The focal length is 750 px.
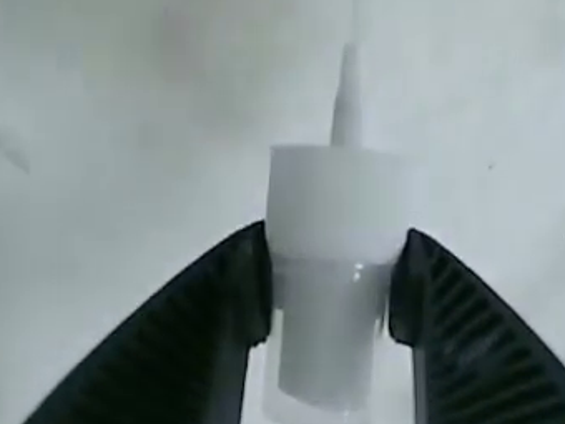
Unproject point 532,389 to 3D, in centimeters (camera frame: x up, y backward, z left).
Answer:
(-2.3, -9.5, -3.2)

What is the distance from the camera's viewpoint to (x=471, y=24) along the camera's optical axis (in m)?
0.168

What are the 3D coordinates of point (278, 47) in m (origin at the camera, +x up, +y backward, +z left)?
(0.036, -0.163, 0.001)

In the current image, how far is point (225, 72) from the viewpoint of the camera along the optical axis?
163 mm

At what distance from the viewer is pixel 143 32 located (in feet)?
0.519

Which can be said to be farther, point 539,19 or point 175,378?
point 539,19

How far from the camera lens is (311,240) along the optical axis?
5.09 inches

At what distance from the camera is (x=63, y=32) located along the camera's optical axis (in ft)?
0.511

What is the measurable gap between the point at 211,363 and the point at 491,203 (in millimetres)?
101

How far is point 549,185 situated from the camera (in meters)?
0.184

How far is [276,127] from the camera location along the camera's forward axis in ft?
0.551

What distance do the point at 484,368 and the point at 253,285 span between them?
41mm

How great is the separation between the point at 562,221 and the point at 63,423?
138 mm

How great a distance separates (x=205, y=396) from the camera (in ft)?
0.329

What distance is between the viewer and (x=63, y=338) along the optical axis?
0.175 m

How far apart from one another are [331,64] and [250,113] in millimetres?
21

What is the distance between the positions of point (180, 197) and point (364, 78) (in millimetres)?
49

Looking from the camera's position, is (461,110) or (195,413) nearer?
(195,413)

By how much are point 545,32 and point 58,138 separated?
4.42 inches

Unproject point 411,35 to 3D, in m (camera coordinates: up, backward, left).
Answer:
(0.040, -0.166, -0.029)

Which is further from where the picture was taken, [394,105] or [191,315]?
[394,105]
